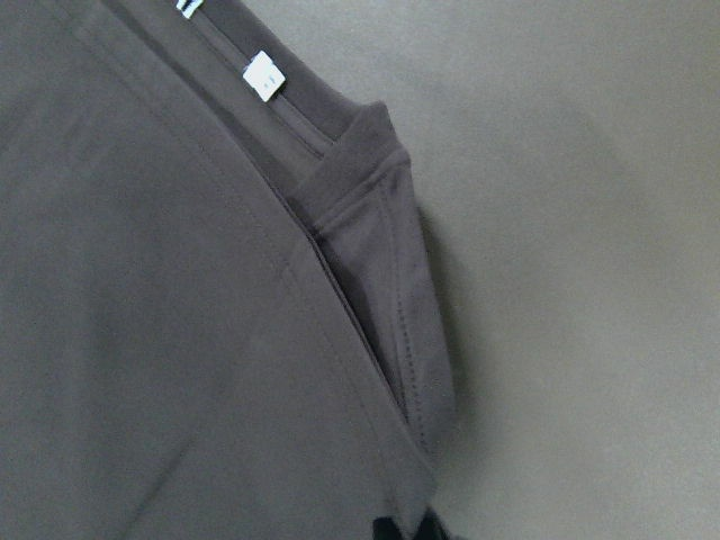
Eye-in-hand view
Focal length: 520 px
Find how much deeper the spot at pixel (x=71, y=339) is than the spot at pixel (x=662, y=464) in this image. Give it in cm. A rough figure will do.
5 centimetres.
What is the distance between the camera and the spot at pixel (x=36, y=110)? Give it in cm. A rough figure will do.
25 centimetres.
Depth-wise, which is further back, the spot at pixel (x=329, y=114) or the spot at pixel (x=19, y=495)?
The spot at pixel (x=19, y=495).
